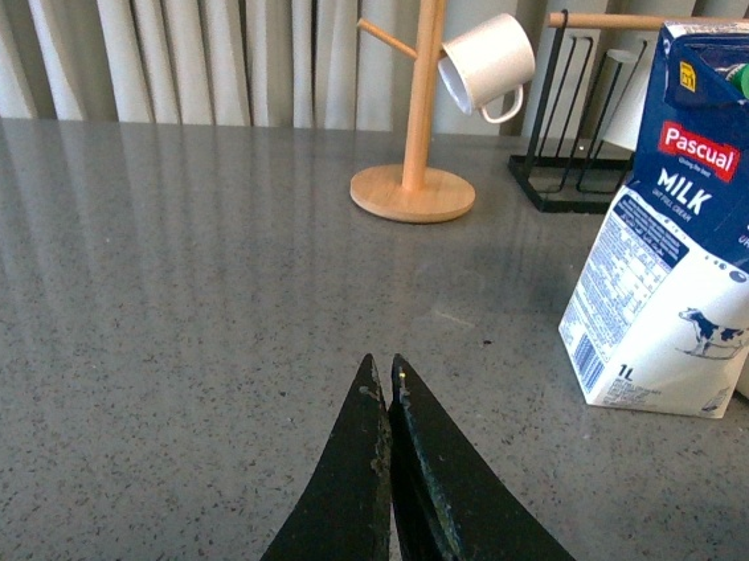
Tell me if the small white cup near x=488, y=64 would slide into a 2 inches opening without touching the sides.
no
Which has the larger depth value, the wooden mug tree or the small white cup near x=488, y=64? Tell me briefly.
The wooden mug tree, I'd say.
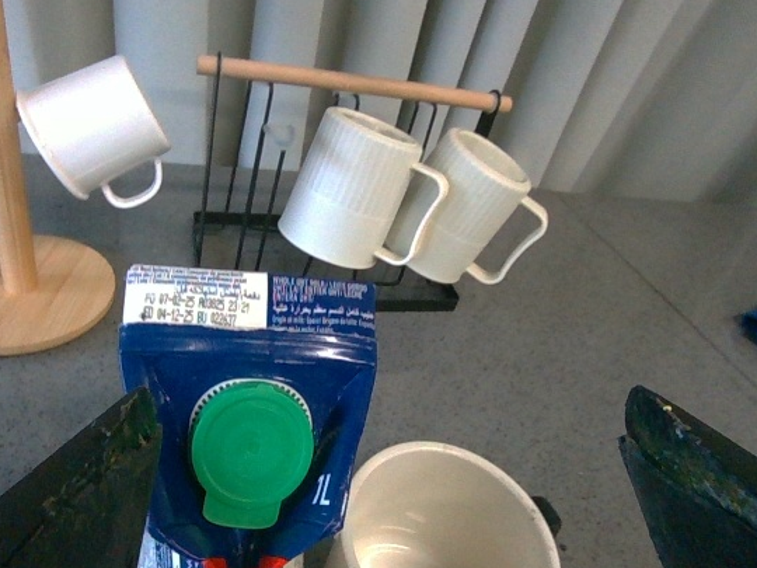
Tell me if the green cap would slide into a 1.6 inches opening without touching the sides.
yes
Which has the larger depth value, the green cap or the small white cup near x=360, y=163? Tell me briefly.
The small white cup, I'd say.
